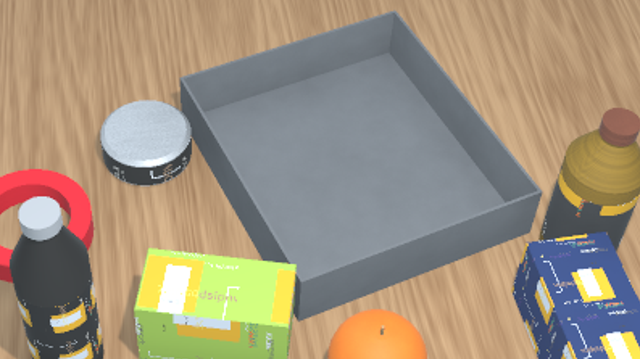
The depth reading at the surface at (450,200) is 1087 mm.
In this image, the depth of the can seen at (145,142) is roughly 1070 mm.
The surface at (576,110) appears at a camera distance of 1176 mm.
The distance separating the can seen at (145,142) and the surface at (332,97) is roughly 204 mm.
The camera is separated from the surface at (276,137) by 1126 mm.
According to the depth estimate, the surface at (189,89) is 1086 mm from the camera.
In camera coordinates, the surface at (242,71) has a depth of 1127 mm.
